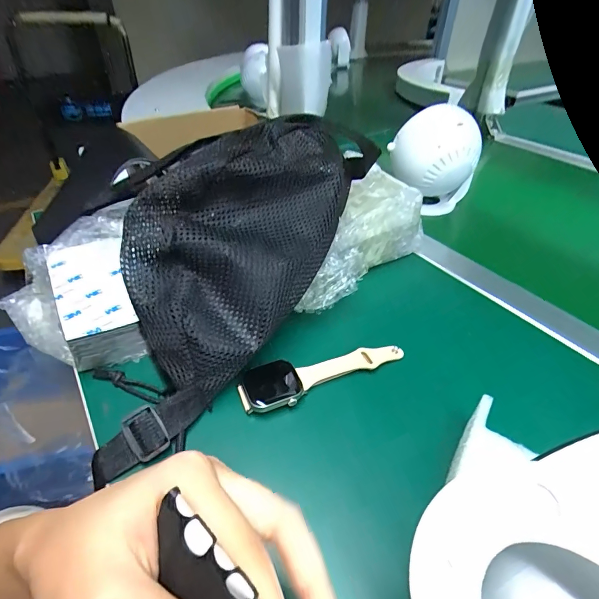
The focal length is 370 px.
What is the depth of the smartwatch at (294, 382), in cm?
28.3
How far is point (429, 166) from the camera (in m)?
0.442
